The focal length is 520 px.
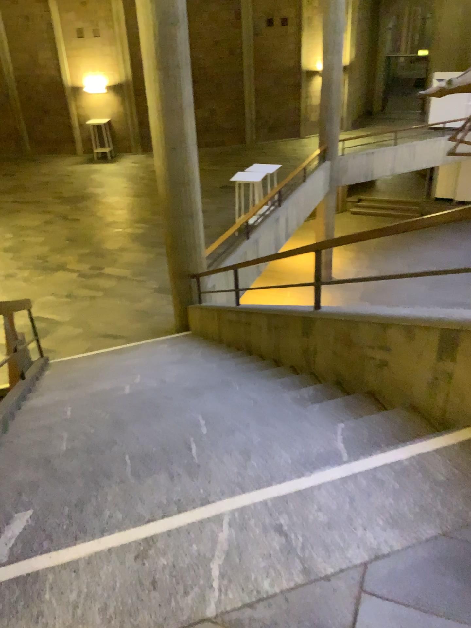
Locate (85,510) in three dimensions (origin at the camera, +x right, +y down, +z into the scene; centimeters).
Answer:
(-53, 72, 187)

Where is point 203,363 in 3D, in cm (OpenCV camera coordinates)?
(-26, 48, 450)

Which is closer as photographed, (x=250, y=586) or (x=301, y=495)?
(x=250, y=586)

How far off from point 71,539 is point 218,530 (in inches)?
18.8

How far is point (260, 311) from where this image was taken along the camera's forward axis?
4172 millimetres

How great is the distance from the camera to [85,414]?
10.9ft

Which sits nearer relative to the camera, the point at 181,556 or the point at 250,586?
the point at 250,586

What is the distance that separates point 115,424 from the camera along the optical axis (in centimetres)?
298

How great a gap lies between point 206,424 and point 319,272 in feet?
3.96

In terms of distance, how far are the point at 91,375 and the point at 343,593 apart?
12.0 ft

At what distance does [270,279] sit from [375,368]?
1.72 metres

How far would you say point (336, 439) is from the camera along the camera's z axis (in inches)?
84.0

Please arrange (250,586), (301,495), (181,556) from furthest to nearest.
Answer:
1. (301,495)
2. (181,556)
3. (250,586)

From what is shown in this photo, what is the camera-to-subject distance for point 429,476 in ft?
5.67

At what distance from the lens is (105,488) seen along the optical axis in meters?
2.04

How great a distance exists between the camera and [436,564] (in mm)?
1438

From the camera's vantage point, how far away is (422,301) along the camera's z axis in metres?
2.70

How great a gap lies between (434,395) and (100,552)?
4.52 ft

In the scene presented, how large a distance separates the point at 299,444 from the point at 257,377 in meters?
1.38

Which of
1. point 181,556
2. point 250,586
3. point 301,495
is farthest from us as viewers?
point 301,495

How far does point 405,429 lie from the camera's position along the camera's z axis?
7.01 feet

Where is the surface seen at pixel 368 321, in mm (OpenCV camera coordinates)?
(637, 68, 2502)

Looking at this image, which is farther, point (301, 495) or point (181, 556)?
point (301, 495)
